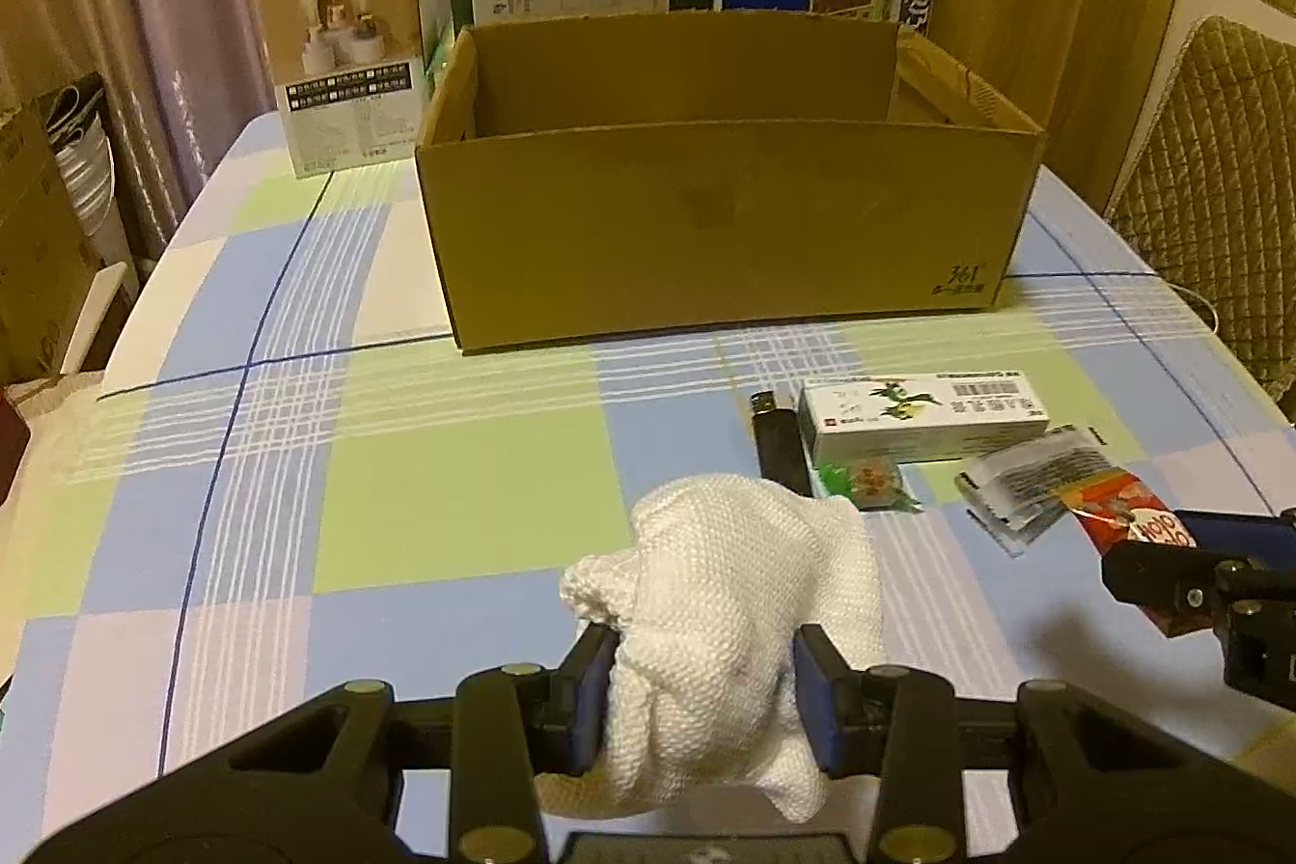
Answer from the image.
Question: Judging by true size rather than image size, which is smaller: the cardboard box at (644, 171) or the small white box at (912, 415)?
a) the cardboard box b) the small white box
Answer: b

Question: To be at the cardboard box at (644, 171), must the white knitted cloth at (735, 559) go farther from the camera or closer to it?
a) closer b) farther
Answer: b

Question: In the photo, is the cardboard box at (644, 171) right or left of the small white box at (912, 415)?
a) right b) left
Answer: b

Question: which direction in depth does the small white box at (912, 415) travel to get to the white knitted cloth at (735, 559): farther from the camera or closer to it?
a) farther b) closer
Answer: b

Question: To head to the white knitted cloth at (735, 559), should the cardboard box at (644, 171) move down or up in the image?
a) up b) down
Answer: b

Question: The small white box at (912, 415) won't move. To reach it, does the cardboard box at (644, 171) go up or down in the image?
a) down b) up
Answer: a

